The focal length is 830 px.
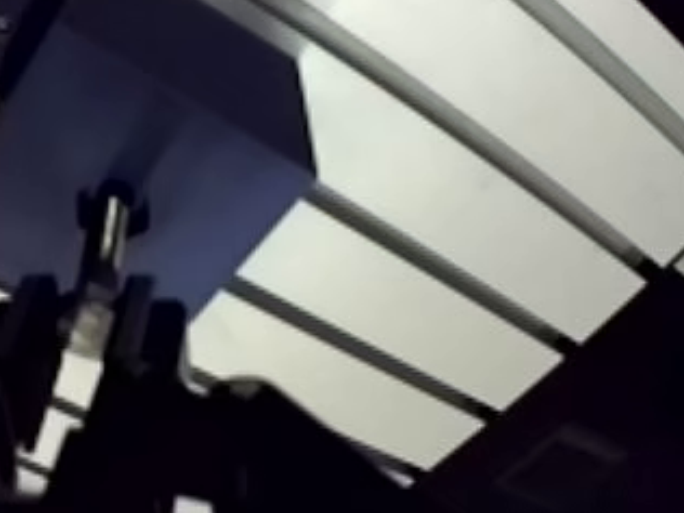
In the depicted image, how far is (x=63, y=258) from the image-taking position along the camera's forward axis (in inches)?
8.25

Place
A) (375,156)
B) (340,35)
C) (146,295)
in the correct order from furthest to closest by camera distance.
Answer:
(375,156) > (340,35) > (146,295)

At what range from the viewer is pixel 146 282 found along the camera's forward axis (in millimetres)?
165

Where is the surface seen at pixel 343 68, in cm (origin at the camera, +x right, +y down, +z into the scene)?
(0.1, -6.0, 26.2)

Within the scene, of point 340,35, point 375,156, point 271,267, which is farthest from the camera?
point 271,267

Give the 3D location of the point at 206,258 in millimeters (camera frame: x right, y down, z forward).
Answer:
(-35, 1, 215)

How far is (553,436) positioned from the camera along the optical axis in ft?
6.387

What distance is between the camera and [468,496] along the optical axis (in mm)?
2040

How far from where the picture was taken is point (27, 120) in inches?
7.24

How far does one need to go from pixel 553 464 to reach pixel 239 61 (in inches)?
77.55

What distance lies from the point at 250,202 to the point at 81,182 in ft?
0.138

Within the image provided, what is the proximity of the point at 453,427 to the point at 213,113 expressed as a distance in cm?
23.3

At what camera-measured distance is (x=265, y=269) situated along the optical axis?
1.013ft

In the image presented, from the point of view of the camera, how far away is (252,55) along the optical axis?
0.770ft

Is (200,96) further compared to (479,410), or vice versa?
(479,410)

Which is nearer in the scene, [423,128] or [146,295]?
[146,295]

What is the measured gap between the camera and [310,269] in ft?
1.021

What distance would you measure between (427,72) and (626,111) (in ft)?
0.253

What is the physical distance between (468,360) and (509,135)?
0.357 ft

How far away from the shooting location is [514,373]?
359 mm

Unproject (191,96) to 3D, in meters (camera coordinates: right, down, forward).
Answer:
(-0.035, -0.037, 0.189)

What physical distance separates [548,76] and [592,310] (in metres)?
0.114

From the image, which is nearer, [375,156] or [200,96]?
[200,96]
